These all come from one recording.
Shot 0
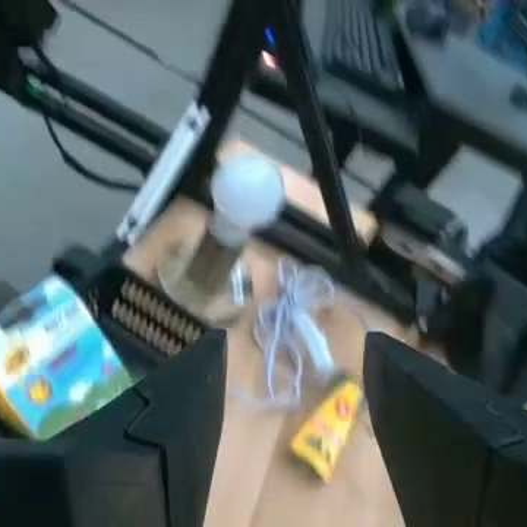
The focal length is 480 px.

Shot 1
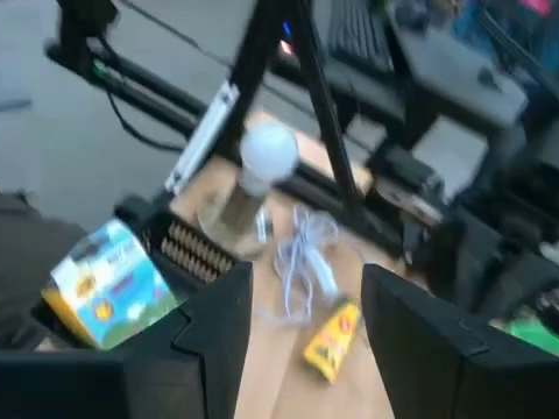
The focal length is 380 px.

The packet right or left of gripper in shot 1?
left

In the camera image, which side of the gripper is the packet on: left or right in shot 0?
left

